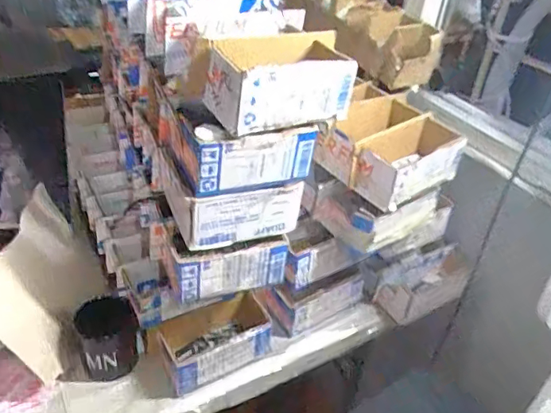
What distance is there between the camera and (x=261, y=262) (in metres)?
0.672

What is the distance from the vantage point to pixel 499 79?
998 mm

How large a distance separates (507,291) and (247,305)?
0.462m

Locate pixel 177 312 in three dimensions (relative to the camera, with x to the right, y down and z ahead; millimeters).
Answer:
(-140, 151, 718)

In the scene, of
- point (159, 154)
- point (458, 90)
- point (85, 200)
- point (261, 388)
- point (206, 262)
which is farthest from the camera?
point (458, 90)

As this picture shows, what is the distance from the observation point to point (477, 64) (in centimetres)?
97.1

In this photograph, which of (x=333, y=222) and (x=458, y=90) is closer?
(x=333, y=222)

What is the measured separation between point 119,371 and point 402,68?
0.661m

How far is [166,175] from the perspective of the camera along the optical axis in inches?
27.30

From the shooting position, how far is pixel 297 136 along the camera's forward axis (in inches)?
23.42

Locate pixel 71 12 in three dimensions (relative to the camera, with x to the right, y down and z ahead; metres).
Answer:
(-0.970, -0.925, 2.385)

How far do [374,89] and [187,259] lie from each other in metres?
0.464

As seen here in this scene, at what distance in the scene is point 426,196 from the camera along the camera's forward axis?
768mm

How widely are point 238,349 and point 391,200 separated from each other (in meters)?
0.313

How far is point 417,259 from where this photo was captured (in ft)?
3.034

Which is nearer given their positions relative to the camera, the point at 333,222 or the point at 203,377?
the point at 203,377

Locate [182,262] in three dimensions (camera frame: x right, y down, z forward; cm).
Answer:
(-11.5, 7.0, 62.0)

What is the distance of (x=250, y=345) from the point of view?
755 millimetres

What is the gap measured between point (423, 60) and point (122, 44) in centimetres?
49.7

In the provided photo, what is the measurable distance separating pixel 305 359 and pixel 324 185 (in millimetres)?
287

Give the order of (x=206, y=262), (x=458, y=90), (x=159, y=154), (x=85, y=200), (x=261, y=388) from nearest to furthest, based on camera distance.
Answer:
(x=206, y=262)
(x=159, y=154)
(x=261, y=388)
(x=85, y=200)
(x=458, y=90)

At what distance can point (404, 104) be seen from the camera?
84.9 centimetres

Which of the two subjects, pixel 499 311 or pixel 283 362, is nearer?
pixel 283 362
